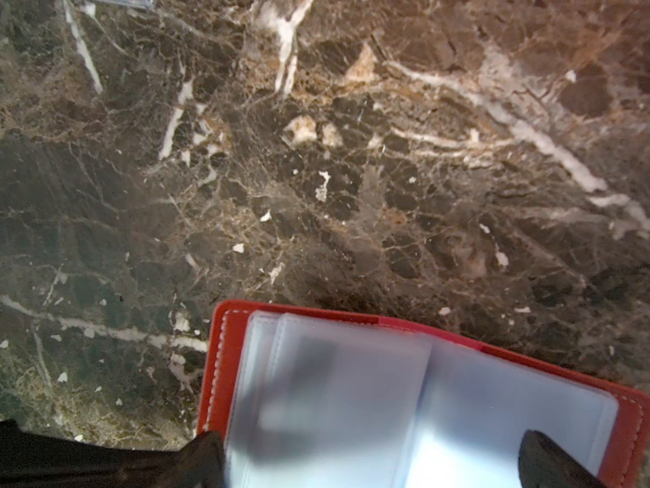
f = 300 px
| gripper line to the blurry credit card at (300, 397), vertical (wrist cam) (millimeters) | 8 up |
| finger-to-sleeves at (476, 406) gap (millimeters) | 43 |
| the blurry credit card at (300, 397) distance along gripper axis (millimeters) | 11 |
